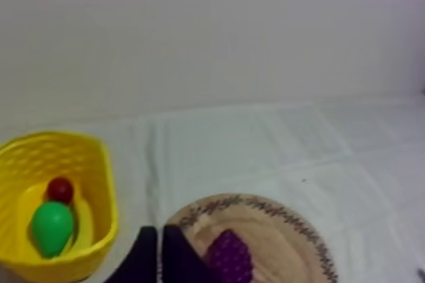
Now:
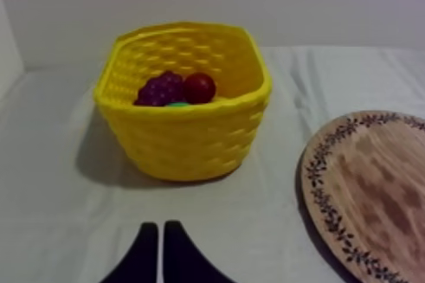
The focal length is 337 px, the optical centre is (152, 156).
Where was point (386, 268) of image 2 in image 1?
out of view
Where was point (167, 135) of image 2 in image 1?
[43, 265]
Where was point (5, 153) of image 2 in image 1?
out of view
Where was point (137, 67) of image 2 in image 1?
[9, 172]
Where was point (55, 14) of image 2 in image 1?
out of view
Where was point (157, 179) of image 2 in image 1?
[40, 281]
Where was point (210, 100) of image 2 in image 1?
[74, 200]
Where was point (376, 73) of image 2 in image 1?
[226, 143]
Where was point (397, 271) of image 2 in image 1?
out of view
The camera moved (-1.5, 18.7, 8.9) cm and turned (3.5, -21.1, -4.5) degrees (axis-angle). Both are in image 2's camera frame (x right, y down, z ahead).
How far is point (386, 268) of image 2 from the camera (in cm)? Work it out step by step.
In image 1: out of view, so can't triangulate
Depth by eye ~ 24.4 cm
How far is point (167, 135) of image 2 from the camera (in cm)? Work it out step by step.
In image 1: (43, 265)
Lens distortion: too large to triangulate
Depth by eye ~ 34.2 cm
